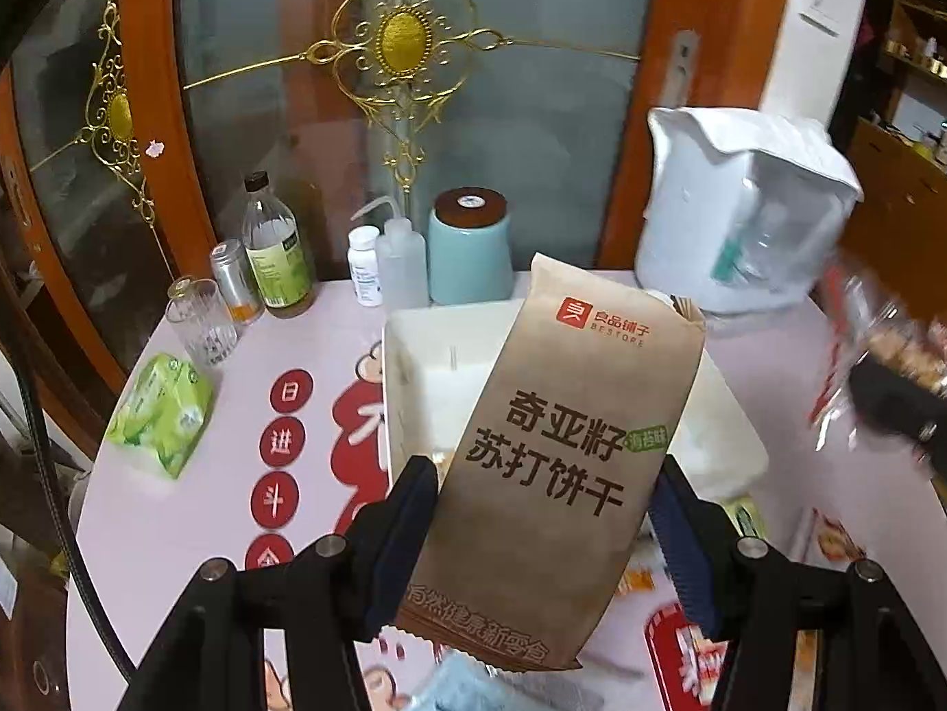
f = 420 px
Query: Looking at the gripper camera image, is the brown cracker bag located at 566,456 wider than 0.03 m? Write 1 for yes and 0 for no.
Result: 1
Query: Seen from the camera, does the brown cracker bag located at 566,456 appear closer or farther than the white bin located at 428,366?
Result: closer
